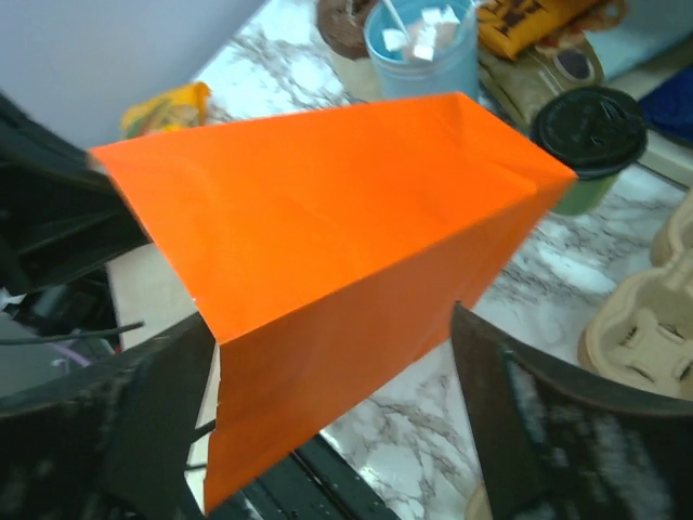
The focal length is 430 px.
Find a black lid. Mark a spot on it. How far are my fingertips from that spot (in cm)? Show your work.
Where the fingertips would meet: pixel (332, 318), depth ≈ 14.9 cm
Black lid: pixel (590, 127), depth ≈ 35.2 cm
Forward = object depth - fingertip depth = 35.2 - 14.9 = 20.3 cm
Right of the fingertips ≈ 20.8 cm
Down from the fingertips ≈ -13.3 cm
Straight-line distance = √(forward² + right² + down²) = √(20.3² + 20.8² + (-13.3)²) = 32.0 cm
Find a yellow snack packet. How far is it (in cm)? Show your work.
Location: (179, 108)
Edge pixels: (121, 119), (206, 102)
Apparent span = √((206 - 121)² + (119 - 102)²) = 87 px
Real span ≈ 13.1 cm
Distance from the camera = focal length · real span / apparent span = 430 · 13.1 / 87 = 64.7 cm
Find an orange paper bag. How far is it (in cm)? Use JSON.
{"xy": [326, 235], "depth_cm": 17.8}
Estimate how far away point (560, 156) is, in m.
0.35
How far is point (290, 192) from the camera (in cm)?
19.1
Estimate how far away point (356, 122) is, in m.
0.25
